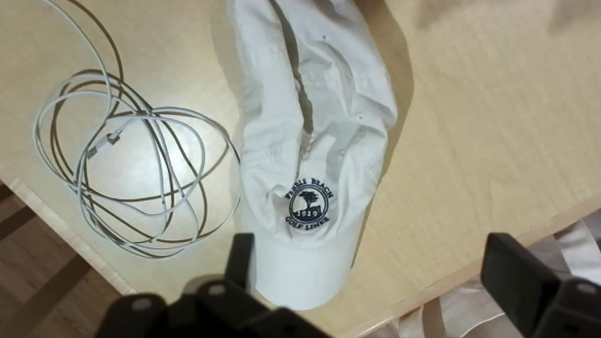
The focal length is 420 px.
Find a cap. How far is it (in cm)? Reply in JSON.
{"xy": [319, 108], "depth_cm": 35.2}
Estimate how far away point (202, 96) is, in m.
0.372
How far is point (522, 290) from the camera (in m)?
0.135
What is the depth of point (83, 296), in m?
1.469
